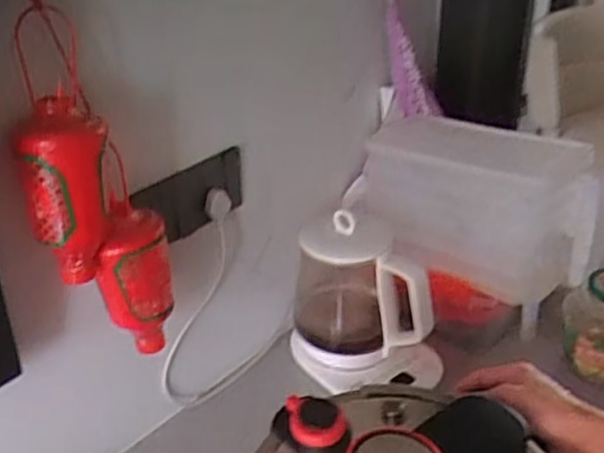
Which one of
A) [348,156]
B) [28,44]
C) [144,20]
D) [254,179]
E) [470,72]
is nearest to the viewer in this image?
[28,44]

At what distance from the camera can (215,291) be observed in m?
0.94

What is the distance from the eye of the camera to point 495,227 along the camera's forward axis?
93.4 centimetres

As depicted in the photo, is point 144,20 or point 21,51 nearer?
point 21,51

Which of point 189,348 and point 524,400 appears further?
point 189,348

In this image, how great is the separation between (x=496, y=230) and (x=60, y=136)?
612mm

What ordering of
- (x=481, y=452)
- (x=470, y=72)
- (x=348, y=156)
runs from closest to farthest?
1. (x=481, y=452)
2. (x=348, y=156)
3. (x=470, y=72)

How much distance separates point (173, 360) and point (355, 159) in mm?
486

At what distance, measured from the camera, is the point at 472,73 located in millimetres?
1486

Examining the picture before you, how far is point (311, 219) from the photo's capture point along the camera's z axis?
1.03m

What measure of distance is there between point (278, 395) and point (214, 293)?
0.21 m

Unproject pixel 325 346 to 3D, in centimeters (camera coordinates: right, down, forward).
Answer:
(3.0, 17.0, 95.2)

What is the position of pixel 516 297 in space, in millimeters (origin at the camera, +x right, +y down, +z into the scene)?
(288, 97, 967)

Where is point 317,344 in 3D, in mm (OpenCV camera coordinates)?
(19, 165, 941)

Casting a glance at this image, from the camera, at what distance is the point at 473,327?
1019mm

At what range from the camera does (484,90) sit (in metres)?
1.56

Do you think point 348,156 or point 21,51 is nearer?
point 21,51

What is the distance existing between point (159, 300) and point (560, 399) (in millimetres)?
400

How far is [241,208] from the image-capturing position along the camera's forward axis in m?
0.90

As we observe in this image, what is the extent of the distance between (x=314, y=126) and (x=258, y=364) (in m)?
0.38

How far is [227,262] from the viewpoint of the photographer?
0.93 metres

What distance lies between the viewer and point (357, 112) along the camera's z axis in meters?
1.10

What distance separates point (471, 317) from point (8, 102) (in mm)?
720
